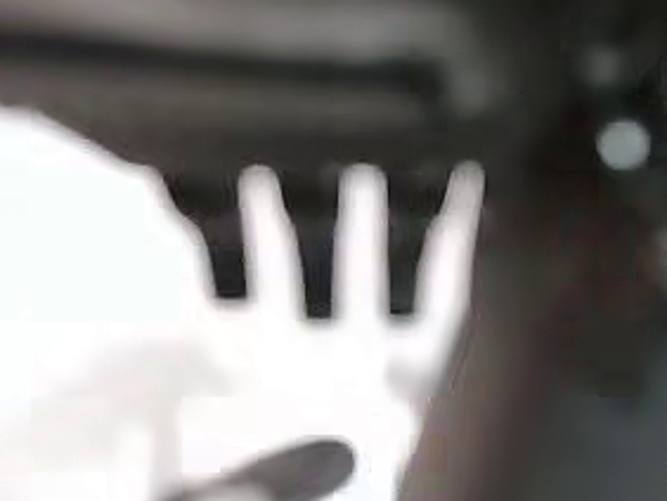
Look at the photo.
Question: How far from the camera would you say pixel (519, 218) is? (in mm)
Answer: About 58 mm.

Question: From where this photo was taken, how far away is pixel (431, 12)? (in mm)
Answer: About 47 mm.

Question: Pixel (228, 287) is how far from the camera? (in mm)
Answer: About 180 mm.

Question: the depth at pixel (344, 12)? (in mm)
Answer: About 47 mm.

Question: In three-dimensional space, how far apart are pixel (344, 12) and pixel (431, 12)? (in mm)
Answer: About 5 mm.

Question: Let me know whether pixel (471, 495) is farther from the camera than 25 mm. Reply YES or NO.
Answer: YES.

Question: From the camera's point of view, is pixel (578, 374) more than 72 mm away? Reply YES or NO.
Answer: NO.

